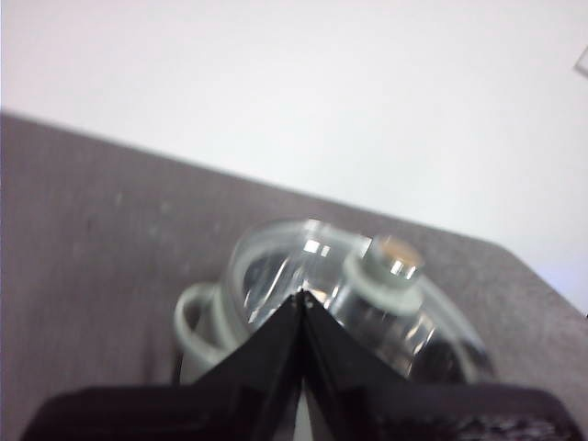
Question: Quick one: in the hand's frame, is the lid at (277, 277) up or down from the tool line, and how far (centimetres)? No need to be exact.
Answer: down by 12

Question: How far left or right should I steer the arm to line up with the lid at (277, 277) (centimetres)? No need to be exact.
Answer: left by 2

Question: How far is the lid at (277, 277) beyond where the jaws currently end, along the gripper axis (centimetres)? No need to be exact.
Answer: 24

